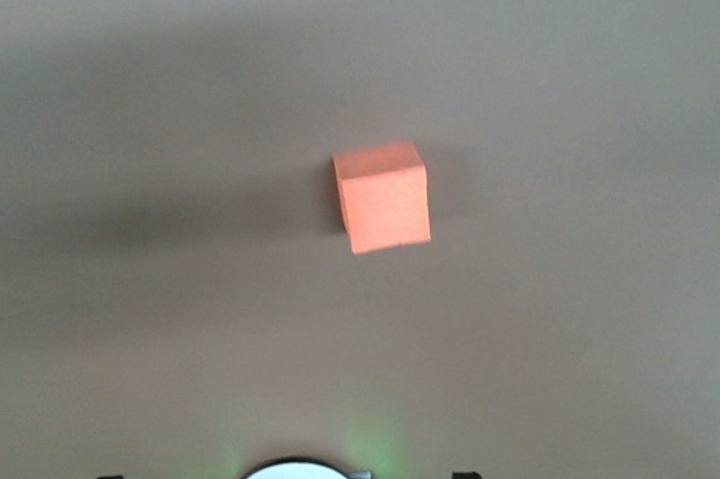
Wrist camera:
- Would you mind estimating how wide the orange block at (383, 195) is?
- About 6.5 centimetres
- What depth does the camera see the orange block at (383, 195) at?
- About 40.4 centimetres
